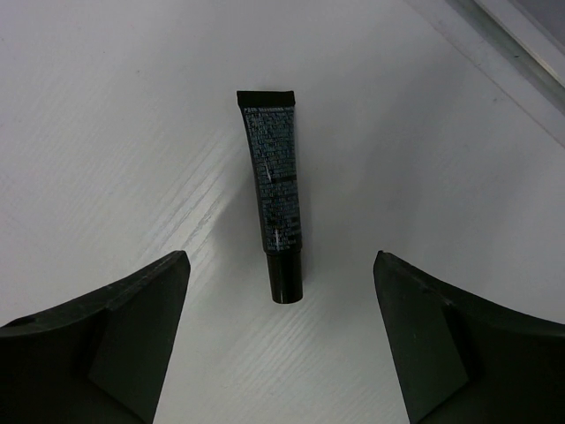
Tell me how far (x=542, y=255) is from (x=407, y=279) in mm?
105

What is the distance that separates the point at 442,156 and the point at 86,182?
176 mm

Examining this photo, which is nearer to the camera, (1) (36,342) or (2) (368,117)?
(1) (36,342)

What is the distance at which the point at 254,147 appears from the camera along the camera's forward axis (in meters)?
0.152

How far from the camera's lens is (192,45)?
161mm

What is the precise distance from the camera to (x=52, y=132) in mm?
173

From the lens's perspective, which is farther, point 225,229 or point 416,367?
point 225,229

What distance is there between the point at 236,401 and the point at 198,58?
180mm

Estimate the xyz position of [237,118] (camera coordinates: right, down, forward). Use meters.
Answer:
(-0.020, -0.044, 0.166)

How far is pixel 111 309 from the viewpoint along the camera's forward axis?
0.086 metres

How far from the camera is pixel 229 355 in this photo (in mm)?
187

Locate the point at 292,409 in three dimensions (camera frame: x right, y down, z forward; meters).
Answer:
(0.007, 0.109, 0.190)

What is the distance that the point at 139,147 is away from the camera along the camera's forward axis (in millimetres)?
171

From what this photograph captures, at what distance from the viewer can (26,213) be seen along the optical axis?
181 mm

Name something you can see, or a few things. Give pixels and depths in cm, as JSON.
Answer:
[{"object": "black tube", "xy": [275, 190], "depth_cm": 15.4}]

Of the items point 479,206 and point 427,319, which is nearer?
point 427,319

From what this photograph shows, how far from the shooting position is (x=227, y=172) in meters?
0.170

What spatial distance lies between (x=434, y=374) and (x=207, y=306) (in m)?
0.122
